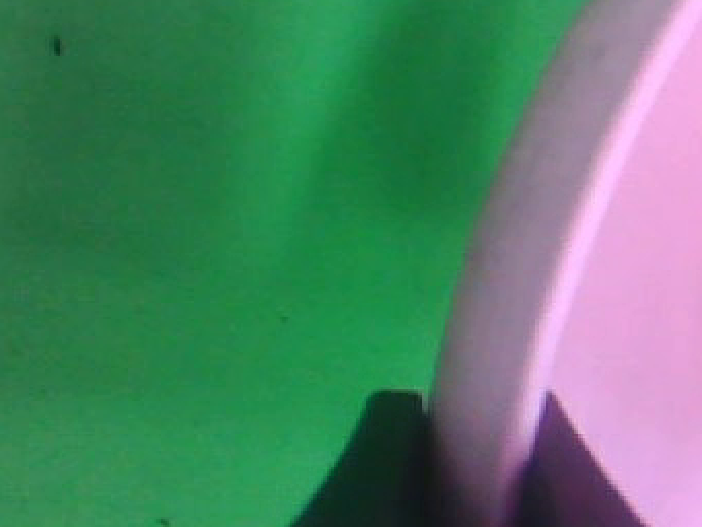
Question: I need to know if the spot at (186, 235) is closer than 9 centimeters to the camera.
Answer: No.

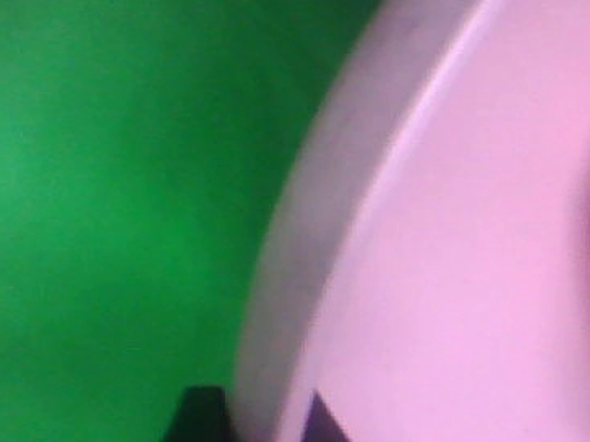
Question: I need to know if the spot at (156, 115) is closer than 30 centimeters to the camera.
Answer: Yes.

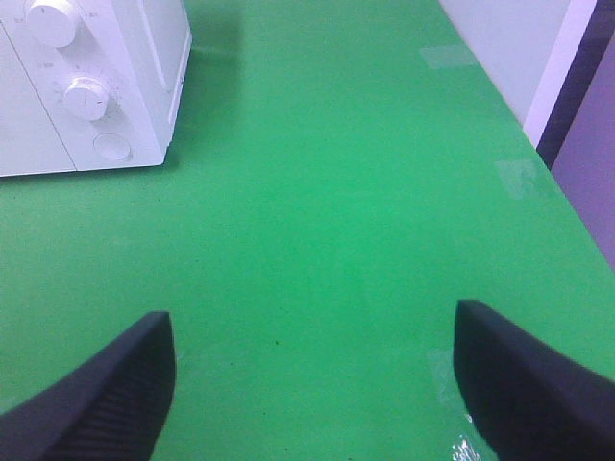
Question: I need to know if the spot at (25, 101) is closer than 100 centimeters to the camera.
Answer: Yes.

